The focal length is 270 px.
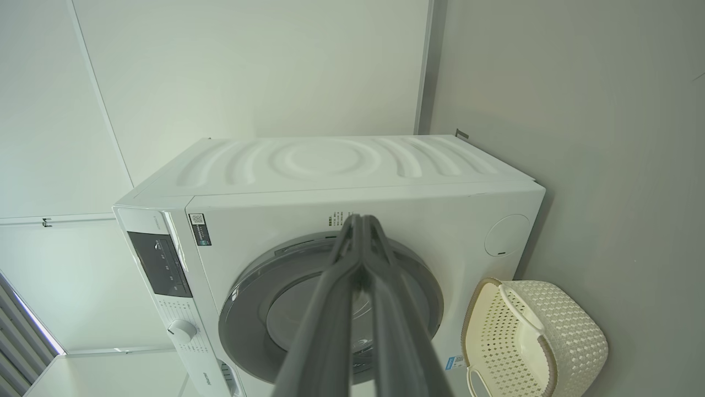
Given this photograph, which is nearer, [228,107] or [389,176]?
[389,176]

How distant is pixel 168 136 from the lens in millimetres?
915

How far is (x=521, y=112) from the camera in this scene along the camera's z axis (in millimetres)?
619

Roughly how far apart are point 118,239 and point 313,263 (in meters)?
1.02

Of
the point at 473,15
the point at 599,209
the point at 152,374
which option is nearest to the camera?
the point at 599,209

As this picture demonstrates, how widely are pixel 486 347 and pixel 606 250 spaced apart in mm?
334

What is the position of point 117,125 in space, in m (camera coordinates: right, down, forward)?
(-0.773, -0.235, 0.879)

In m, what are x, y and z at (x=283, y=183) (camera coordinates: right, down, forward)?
(-0.123, -0.023, 0.501)

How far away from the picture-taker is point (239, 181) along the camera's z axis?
19.95 inches

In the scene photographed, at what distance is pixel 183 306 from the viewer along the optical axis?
525 millimetres

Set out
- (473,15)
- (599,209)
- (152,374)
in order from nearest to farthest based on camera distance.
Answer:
(599,209), (473,15), (152,374)

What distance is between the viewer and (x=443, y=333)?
630mm

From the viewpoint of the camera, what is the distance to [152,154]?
931 millimetres

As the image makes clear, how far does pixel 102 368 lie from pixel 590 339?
182.8 cm

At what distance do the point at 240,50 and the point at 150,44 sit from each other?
26.5 centimetres

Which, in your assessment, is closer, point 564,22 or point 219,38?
point 564,22

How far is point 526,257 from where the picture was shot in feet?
1.98

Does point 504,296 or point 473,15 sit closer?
point 504,296

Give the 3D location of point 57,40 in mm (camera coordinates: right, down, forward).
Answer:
(-870, -463, 754)

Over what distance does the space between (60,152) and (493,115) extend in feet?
4.52

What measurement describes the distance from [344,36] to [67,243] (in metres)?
1.30

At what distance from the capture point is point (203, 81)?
0.86m

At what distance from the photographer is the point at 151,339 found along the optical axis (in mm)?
1274
